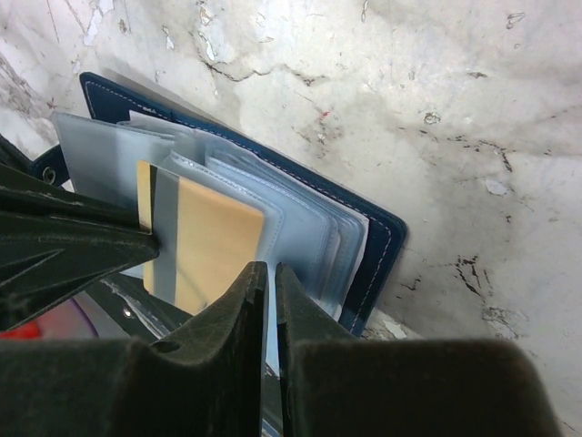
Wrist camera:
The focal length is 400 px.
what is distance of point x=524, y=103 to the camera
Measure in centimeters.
8.7 cm
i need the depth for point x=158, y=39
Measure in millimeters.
154 mm
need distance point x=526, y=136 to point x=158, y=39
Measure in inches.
5.3 in
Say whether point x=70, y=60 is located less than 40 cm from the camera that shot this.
Yes
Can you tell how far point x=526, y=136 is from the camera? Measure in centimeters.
8.9 cm
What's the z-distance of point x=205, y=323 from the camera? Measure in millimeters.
87 mm
